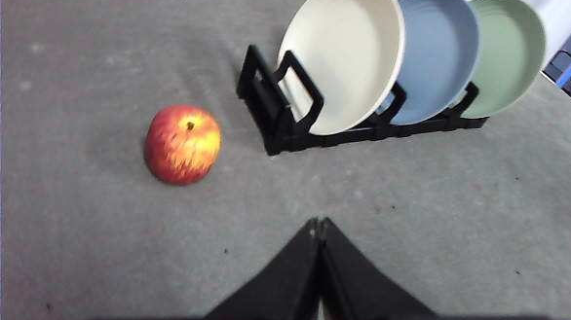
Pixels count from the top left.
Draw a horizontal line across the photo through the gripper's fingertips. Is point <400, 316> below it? yes
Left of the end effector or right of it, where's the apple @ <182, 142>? left
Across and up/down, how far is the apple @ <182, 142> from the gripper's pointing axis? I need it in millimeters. 129 millimeters to the left, 74 millimeters down
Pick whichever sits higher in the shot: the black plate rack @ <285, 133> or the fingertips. the black plate rack @ <285, 133>
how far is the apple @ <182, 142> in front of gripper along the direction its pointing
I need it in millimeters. 279 millimeters
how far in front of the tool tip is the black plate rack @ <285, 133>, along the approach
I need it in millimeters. 385 millimeters
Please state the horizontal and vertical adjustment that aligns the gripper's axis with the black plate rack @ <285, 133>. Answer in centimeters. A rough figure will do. 4 centimeters to the left, 10 centimeters down
